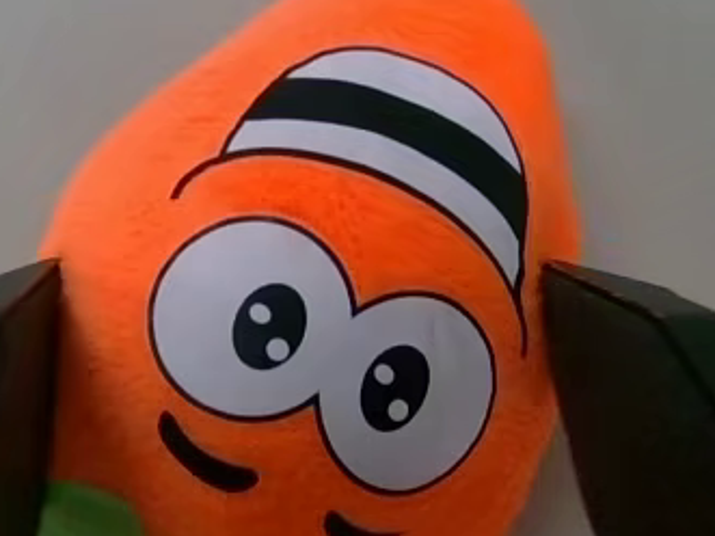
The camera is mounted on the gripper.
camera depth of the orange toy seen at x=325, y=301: 9 cm
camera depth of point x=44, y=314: 9 cm
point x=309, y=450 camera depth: 9 cm
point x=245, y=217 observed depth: 9 cm
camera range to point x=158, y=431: 9 cm
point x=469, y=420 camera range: 10 cm
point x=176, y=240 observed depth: 9 cm
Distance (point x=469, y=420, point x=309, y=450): 2 cm
